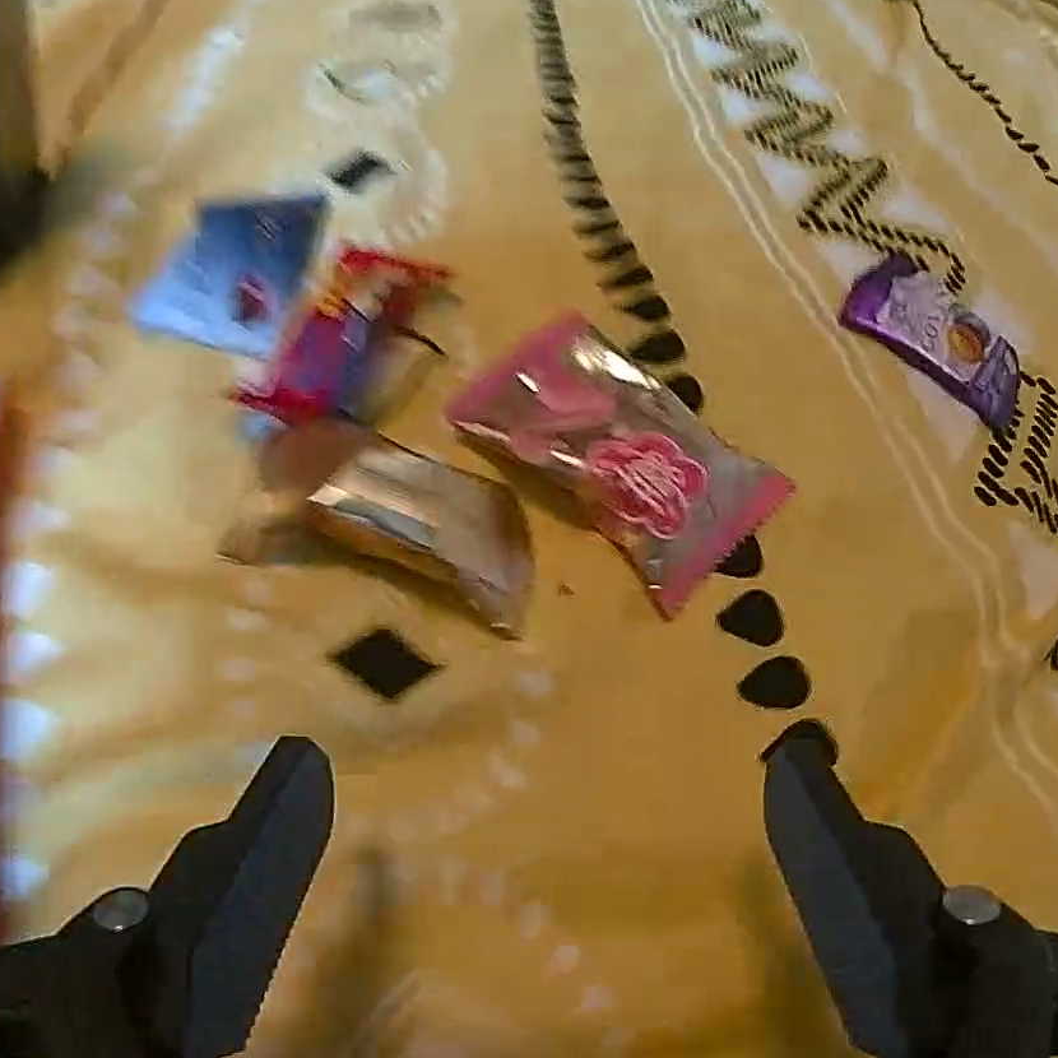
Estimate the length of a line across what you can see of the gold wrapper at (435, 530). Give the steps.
Actual span ≈ 7.1 cm
Opposite edges: (260, 482), (531, 557)
Span in pixels = √((531 − 260)² + (557 − 482)²) = 281 px
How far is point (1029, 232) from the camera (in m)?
0.330
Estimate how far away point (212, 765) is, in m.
0.153
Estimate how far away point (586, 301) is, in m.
0.249
